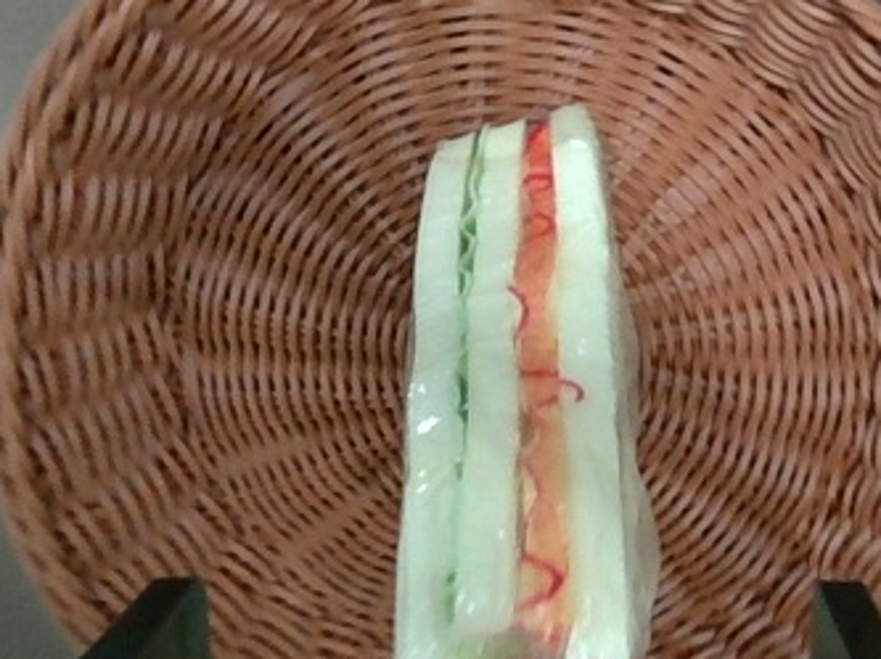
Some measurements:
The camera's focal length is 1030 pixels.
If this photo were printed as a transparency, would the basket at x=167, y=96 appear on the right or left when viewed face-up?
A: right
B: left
B: left
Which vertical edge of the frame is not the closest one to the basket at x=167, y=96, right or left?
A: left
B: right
B: right
